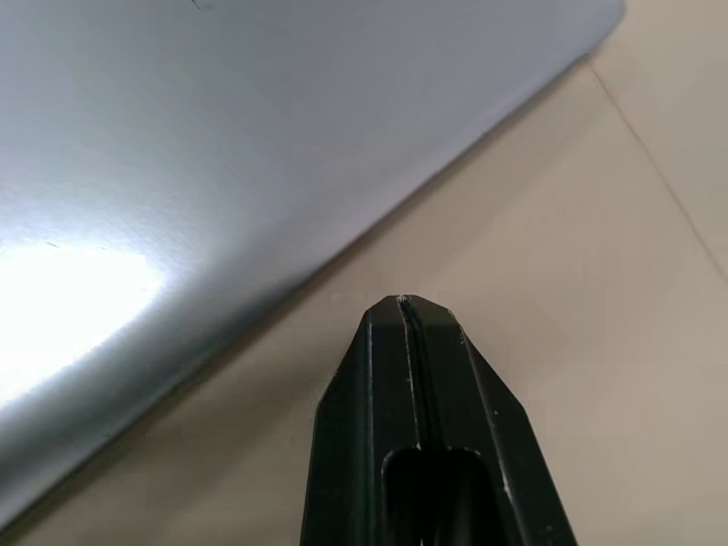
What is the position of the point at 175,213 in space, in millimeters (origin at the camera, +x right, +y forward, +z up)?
(-33, 79, 10)

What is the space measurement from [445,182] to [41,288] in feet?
0.294

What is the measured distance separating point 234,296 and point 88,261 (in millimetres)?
25

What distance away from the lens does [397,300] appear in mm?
84

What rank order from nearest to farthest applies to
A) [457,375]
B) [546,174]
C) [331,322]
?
[457,375] → [331,322] → [546,174]

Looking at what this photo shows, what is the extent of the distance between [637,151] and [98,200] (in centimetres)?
15.1

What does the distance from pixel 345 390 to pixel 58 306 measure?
48mm

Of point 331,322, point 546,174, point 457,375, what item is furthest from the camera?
point 546,174

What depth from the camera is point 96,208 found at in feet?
0.247

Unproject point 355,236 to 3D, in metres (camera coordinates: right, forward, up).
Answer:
(-0.001, 0.099, 0.008)

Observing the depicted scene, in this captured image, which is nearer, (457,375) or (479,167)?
(457,375)

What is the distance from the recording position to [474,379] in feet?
0.223

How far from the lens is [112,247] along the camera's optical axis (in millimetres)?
76

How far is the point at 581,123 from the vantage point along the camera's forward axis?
0.136 metres

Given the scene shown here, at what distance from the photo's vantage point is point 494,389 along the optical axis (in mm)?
68

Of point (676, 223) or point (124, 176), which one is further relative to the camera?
point (676, 223)

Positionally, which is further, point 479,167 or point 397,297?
point 479,167

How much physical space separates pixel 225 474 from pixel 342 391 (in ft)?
0.104

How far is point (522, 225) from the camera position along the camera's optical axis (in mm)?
118

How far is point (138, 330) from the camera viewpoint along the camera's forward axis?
7.4 centimetres

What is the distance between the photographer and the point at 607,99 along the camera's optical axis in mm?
142

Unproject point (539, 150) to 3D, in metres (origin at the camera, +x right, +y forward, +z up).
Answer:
(0.052, 0.127, 0.035)
